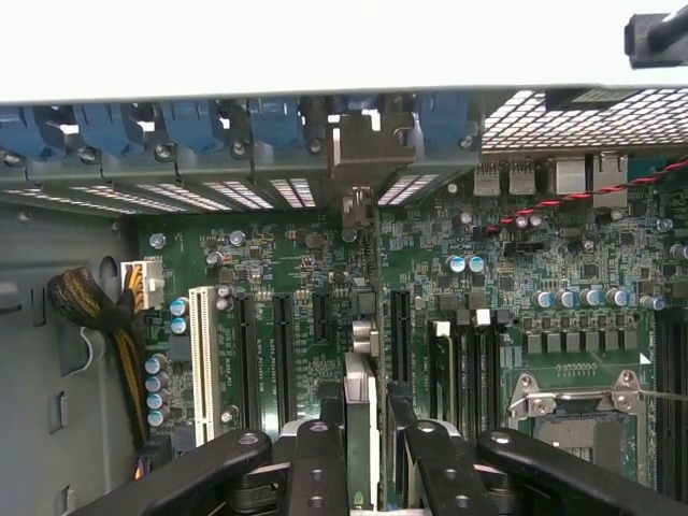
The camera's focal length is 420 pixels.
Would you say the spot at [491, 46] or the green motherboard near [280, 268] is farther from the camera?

The farther one is the green motherboard near [280, 268].

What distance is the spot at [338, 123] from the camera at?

About 11.2 centimeters.

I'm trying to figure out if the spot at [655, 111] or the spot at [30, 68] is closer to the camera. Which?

the spot at [30, 68]

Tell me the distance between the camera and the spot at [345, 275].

Estimated at 22.2 centimeters.

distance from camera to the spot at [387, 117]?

Maybe 11.1 centimeters.

